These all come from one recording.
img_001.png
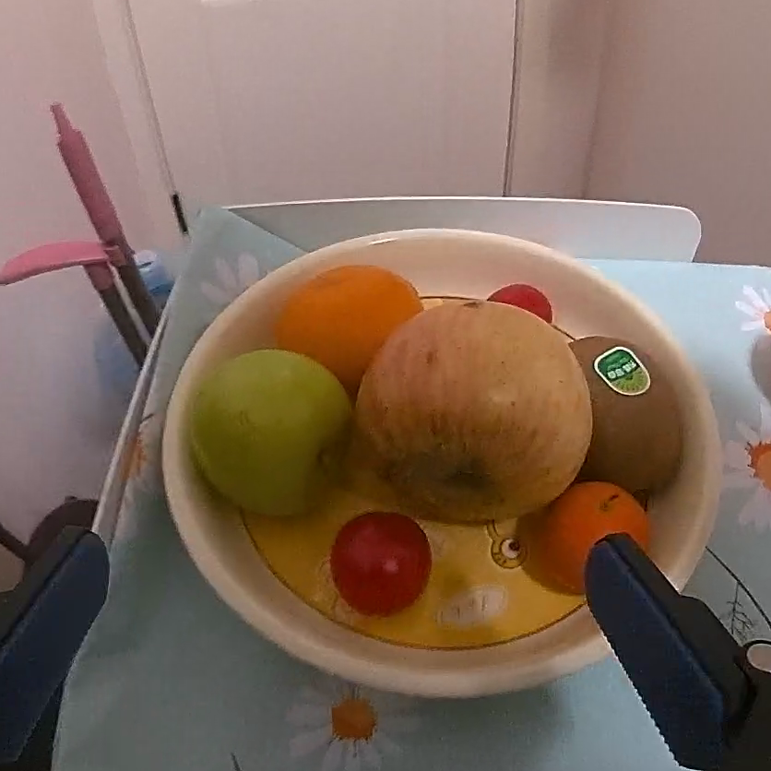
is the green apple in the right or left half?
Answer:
left
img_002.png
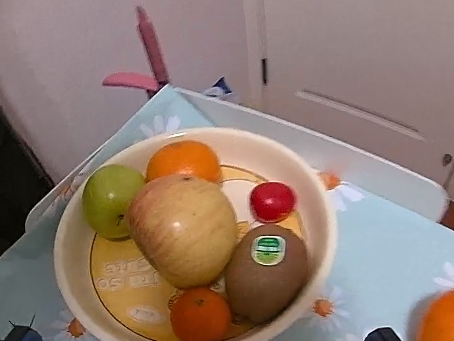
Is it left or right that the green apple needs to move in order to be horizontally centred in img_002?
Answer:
right
